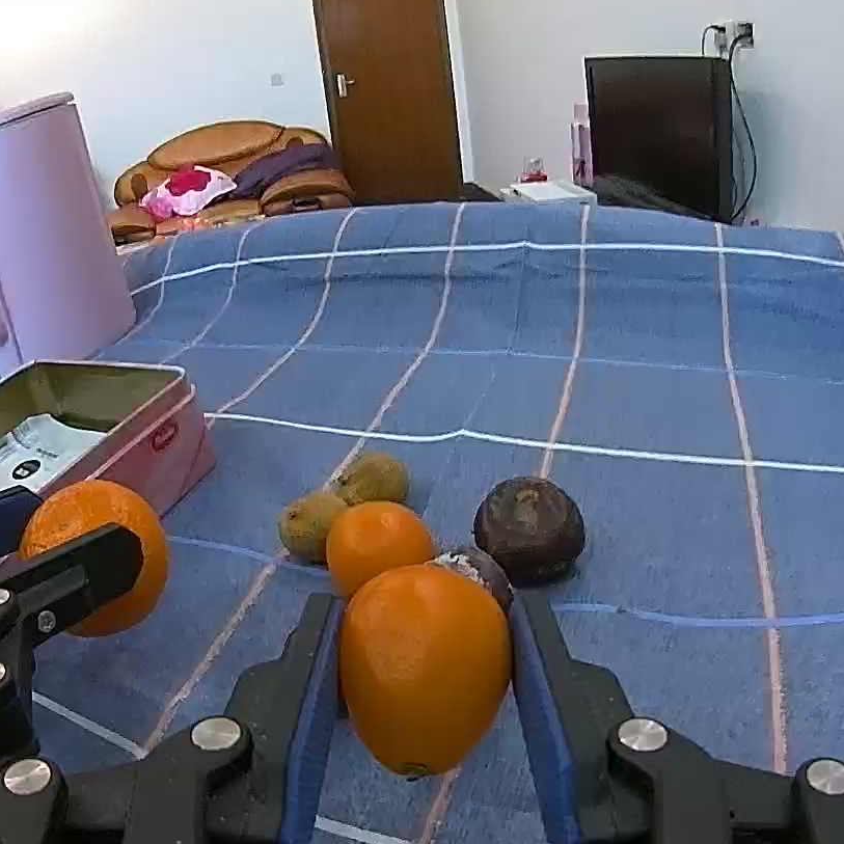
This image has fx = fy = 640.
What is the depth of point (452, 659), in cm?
10.4
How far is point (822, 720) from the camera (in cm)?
14.3
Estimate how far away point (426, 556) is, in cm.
20.1
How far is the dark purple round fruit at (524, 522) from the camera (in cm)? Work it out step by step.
True span ≈ 3.9 cm
Edges: (491, 490), (570, 568)
Span in pixels = √((570 - 491)² + (568 - 490)²) = 111 px
Distance = focal length · true span / span in pixels = 640 · 3.9 / 111 = 22.5 cm
